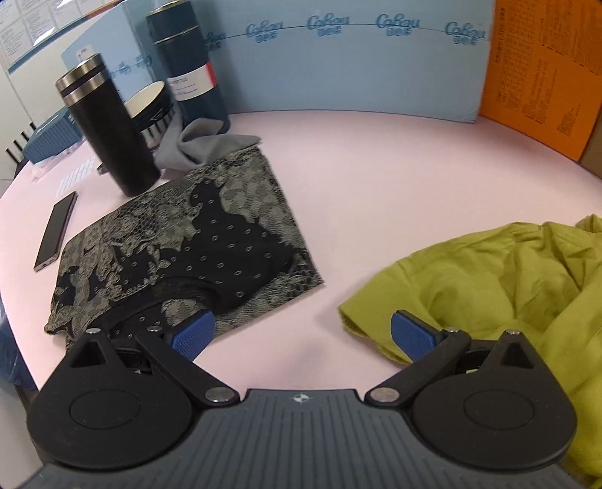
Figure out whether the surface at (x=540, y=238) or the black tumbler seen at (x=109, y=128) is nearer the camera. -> surface at (x=540, y=238)
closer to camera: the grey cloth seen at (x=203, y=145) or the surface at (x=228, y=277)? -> surface at (x=228, y=277)
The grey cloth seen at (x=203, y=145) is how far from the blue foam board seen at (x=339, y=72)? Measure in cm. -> 20.5
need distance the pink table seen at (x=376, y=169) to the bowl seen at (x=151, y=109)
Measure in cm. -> 34.8
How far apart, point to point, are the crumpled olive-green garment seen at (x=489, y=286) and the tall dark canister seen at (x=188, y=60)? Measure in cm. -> 41.9
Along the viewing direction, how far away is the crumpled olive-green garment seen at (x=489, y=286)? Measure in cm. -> 19.0
